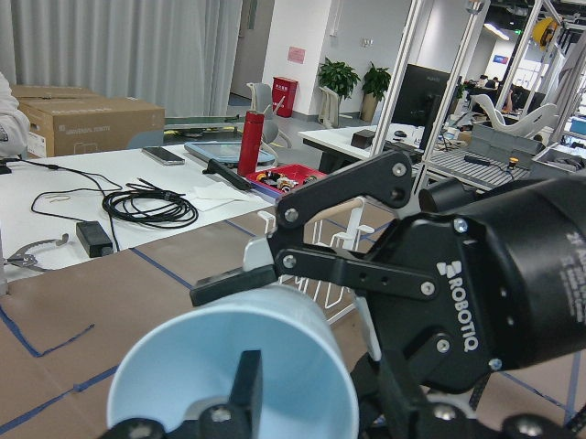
Give me the range from the camera to the surface at 243,316.
20.7 cm

What is the Euclidean distance between the surface at 243,316 and the surface at 40,91?
348.8 cm

Which object has the greater depth, the surface at 384,159 or the surface at 71,383?
the surface at 71,383

What's the distance from my viewpoint to the surface at 383,291?
17.4 cm

Can you estimate how far the surface at 384,159 is from the surface at 218,245?
70.0 cm

what's the real distance the surface at 71,383 to the surface at 316,392
41.4 cm

I want to know how far the surface at 218,245 is from the camera.
84.3 cm

